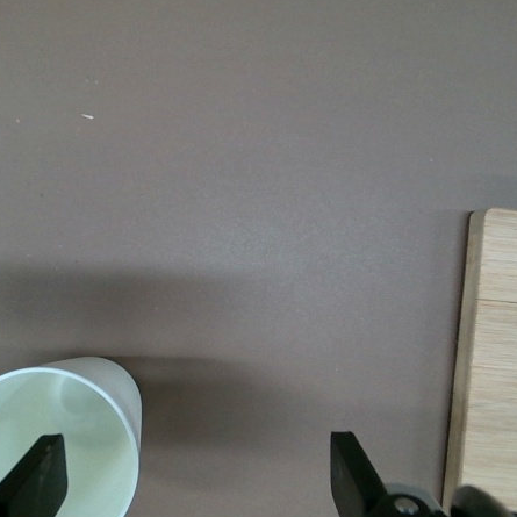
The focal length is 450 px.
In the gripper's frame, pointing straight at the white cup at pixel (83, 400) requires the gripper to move down.
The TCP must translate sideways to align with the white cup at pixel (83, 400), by 7 centimetres to the left.
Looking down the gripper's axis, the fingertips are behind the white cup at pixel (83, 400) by 9 centimetres.
